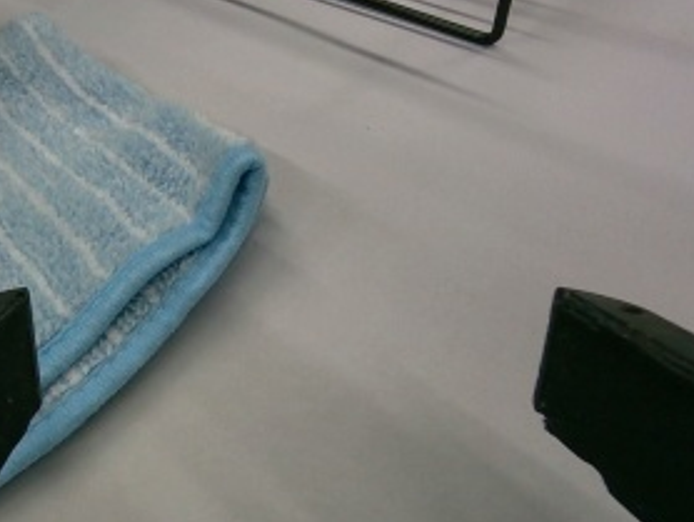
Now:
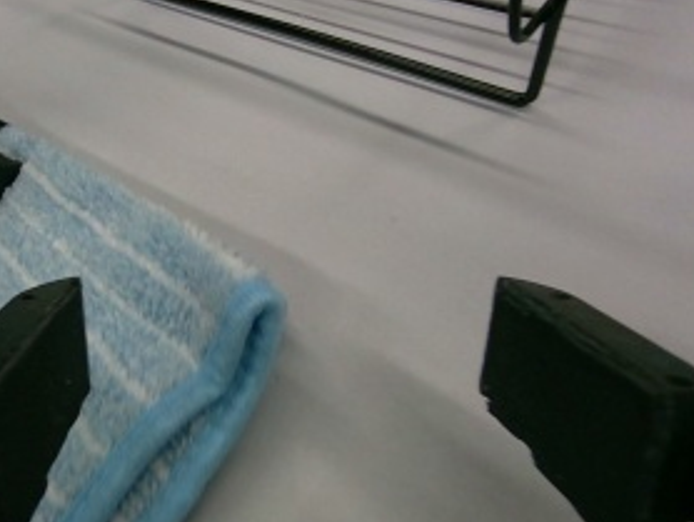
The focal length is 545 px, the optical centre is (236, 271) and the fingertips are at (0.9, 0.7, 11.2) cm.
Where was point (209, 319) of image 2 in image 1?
[204, 180]
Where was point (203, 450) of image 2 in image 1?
[189, 283]
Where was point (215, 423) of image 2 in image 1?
[200, 264]
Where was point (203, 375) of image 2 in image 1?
[195, 224]
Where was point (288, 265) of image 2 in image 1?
[273, 160]
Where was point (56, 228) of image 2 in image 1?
[76, 118]
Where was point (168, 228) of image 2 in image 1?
[175, 111]
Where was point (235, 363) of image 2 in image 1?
[223, 211]
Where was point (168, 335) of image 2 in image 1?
[168, 197]
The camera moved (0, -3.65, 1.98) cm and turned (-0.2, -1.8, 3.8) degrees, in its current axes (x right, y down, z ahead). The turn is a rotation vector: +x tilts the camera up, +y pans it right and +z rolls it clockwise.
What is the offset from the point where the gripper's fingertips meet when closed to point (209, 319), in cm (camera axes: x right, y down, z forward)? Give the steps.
Same point in image 1: (204, 180)
Lens distortion: small
Corrected for the turn = (204, 180) rotated by (0.2, 1.8, -3.8) degrees = (215, 180)
Parallax in y = 180 − 319 = -139 px
Pixels from centre = 180 − 271 = -91 px
Depth = (focal length × move down − pixels from centre × move ahead) / parallax = (545 × (-3.65) − (-91) × 1.98) / (-139) = (-1989.25 − (-180.18)) / (-139) = -1809.07 / (-139) = 13.0 cm
Right of the camera = (x − centre x) × depth / focal length = (209 − 236) × 13.0 / 545 = -0.6 cm
Down from the camera = (y − centre y) × depth / focal length = (319 − 271) × 13.0 / 545 = 1.1 cm
From the fingertips = (right, down, depth) − fingertips = (-0.6, 1.1, 13.0) − (0.9, 0.7, 11.2) = (-1.5, 0.4, 1.8) cm
Between the fingers? no
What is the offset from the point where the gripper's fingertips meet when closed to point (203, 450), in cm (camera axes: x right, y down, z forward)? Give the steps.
Same point in image 1: (189, 283)
Lens distortion: small
Corrected for the turn = (189, 283) rotated by (0.2, 1.8, -3.8) degrees = (207, 284)
Parallax in y = 284 − 450 = -166 px
Pixels from centre = 284 − 271 = 13 px
Depth = (focal length × move down − pixels from centre × move ahead) / parallax = (545 × (-3.65) − 13 × 1.98) / (-166) = (-1989.25 − 25.74) / (-166) = -2014.99 / (-166) = 12.1 cm
Right of the camera = (x − centre x) × depth / focal length = (203 − 236) × 12.1 / 545 = -0.7 cm
Down from the camera = (y − centre y) × depth / focal length = (450 − 271) × 12.1 / 545 = 4.0 cm
From the fingertips = (right, down, depth) − fingertips = (-0.7, 4.0, 12.1) − (0.9, 0.7, 11.2) = (-1.6, 3.3, 0.9) cm
Between the fingers? no
